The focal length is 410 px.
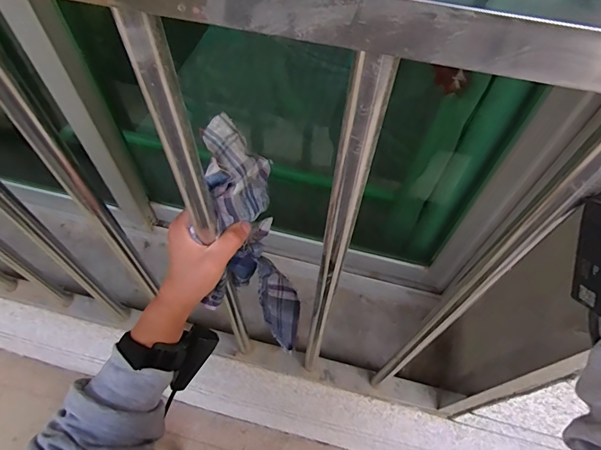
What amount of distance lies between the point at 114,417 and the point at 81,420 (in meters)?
0.030

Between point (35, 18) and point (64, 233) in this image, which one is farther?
point (64, 233)

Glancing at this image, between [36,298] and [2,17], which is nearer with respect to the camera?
[2,17]

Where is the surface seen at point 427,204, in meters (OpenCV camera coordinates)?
(0.251, -0.041, 0.800)

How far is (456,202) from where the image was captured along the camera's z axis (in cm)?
69.1

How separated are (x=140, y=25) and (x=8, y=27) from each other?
1.241 ft

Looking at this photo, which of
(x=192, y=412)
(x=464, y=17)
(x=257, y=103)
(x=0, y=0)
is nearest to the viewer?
(x=464, y=17)

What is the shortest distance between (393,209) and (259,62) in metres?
1.121

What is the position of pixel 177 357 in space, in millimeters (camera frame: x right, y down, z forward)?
(-130, 140, 428)

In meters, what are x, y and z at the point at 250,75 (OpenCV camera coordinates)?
(-0.219, -0.657, 1.786)

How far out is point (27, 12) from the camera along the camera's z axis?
0.472 metres

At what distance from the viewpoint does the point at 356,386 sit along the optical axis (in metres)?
0.722

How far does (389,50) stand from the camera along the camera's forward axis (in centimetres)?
16.7

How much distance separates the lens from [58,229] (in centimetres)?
89.1

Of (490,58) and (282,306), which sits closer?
(490,58)

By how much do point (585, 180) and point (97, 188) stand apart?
30.28 inches

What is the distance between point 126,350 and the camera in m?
0.397

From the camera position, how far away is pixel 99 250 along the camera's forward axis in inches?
34.22

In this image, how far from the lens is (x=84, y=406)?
0.371m

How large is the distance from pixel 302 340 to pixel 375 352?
193 mm

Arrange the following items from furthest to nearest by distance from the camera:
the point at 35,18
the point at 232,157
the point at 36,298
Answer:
the point at 36,298, the point at 35,18, the point at 232,157

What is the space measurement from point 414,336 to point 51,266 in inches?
29.02

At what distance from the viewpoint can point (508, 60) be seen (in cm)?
15.7
